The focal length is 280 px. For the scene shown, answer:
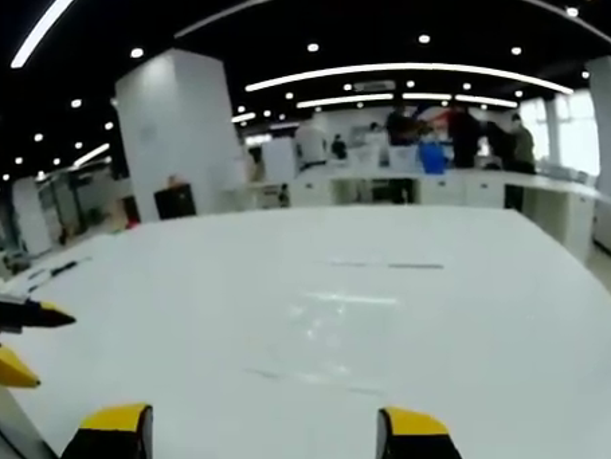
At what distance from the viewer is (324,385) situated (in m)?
0.287

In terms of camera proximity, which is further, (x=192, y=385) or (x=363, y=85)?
(x=363, y=85)

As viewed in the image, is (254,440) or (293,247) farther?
(293,247)

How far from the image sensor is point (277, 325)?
41.3 centimetres

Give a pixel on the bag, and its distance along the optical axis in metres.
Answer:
(348, 325), 0.398 metres

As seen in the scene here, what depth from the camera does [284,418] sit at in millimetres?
244

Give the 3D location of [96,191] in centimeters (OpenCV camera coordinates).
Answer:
(-382.6, -87.3, 423.9)

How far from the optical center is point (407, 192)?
268.4cm

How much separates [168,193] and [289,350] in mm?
2557

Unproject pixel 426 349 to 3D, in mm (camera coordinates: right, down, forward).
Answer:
(163, 148, 324)

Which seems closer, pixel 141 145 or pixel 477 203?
pixel 477 203

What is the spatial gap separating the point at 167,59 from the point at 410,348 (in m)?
3.163

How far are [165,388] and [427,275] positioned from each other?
1.619 feet

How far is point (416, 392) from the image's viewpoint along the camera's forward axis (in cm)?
25.8

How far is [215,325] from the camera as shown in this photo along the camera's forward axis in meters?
0.424

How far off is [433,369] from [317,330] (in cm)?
17.5

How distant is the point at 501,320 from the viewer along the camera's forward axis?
0.351 metres

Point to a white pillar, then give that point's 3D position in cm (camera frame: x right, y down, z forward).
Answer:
(181, 129), at (-116.1, -102.5, 249.1)

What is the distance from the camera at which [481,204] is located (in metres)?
2.182
